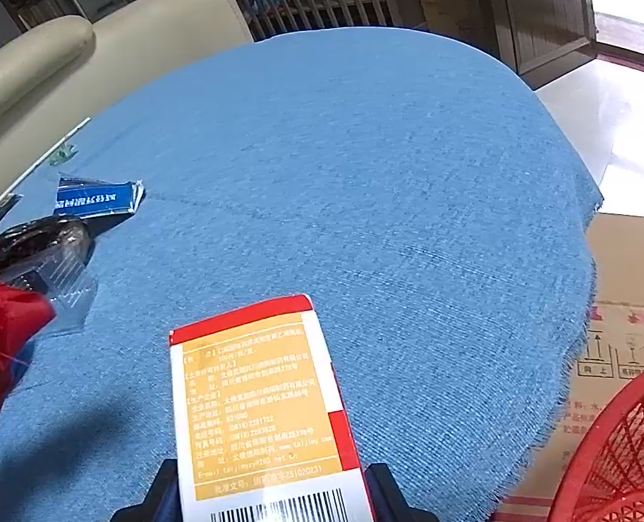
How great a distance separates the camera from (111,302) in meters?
0.258

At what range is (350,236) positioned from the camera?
0.232 metres

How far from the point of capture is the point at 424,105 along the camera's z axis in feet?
1.081

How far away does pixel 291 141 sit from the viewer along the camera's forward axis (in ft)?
1.120

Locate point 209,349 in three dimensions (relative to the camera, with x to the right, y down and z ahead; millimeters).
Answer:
(-32, 25, 120)

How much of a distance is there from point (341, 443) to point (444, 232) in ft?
0.464

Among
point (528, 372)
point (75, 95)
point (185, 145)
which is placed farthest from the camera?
point (75, 95)

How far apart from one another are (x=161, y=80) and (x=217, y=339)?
30.02 inches

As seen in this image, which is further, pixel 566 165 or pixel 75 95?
pixel 75 95

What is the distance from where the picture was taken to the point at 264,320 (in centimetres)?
12.5

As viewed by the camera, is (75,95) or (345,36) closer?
(345,36)

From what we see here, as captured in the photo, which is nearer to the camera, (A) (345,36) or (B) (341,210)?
(B) (341,210)

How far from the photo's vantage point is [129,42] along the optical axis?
2.587 feet

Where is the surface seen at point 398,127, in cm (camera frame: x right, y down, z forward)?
(5.8, -10.1, 31.0)

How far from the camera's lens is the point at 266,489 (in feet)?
0.299

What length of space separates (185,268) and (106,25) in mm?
829

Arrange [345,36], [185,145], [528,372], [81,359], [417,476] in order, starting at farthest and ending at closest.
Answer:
1. [345,36]
2. [185,145]
3. [81,359]
4. [528,372]
5. [417,476]

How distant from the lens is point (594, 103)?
1.446m

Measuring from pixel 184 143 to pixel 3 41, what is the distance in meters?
4.653

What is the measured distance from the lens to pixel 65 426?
192 mm

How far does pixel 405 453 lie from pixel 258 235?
15.9 centimetres

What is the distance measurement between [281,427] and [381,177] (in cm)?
19.5

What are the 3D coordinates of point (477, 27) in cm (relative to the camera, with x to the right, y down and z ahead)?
(74.4, -113.3, 174.9)
